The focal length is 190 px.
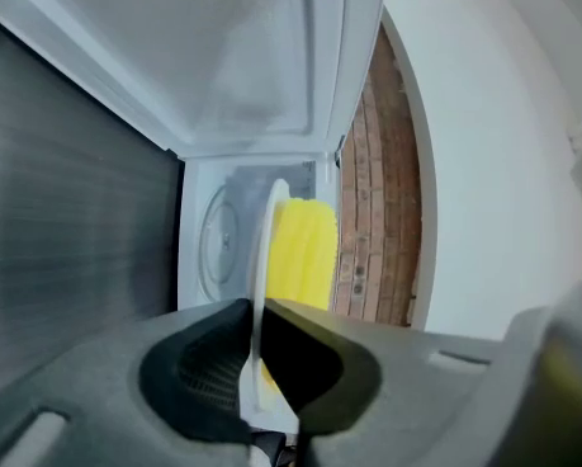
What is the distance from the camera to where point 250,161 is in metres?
0.268

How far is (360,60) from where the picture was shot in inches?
3.93

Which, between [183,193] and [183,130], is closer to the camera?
[183,130]

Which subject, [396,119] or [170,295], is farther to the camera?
[396,119]

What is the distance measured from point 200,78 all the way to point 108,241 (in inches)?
7.69

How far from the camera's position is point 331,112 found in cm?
16.1

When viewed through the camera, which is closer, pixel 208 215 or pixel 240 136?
pixel 240 136

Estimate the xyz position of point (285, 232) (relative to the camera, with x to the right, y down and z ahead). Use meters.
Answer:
(-0.003, 0.000, 0.128)

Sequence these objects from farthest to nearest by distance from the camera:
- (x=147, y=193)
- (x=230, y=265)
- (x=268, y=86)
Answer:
(x=230, y=265) → (x=147, y=193) → (x=268, y=86)

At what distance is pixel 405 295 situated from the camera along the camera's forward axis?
2.413ft

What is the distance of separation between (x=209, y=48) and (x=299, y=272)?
0.170 meters

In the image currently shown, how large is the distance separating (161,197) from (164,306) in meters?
0.174

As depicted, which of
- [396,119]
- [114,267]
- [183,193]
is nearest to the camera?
[114,267]

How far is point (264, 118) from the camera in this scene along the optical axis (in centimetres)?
17.8

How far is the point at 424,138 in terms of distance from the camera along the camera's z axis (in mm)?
613

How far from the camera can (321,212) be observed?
0.139 m

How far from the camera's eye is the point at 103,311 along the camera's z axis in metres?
0.147

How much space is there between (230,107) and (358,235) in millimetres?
674

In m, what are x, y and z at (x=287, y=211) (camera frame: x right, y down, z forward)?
(-0.002, -0.015, 0.130)

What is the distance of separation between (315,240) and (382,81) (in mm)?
973

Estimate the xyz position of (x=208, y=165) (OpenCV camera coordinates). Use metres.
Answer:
(-0.127, -0.106, 0.266)

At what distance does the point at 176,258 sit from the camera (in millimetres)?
284

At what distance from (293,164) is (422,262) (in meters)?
0.668
